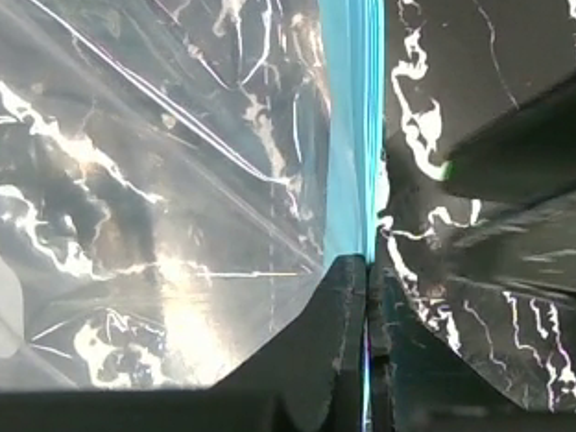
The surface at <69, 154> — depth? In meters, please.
Roughly 0.280 meters.
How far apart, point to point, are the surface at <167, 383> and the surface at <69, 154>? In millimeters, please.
The distance is about 100 millimeters.
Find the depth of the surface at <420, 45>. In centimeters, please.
Close to 33.4 centimeters.
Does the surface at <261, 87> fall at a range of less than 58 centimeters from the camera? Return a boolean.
true
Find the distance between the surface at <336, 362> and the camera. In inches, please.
Maybe 3.7 inches.
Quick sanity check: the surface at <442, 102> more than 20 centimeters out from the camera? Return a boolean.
true
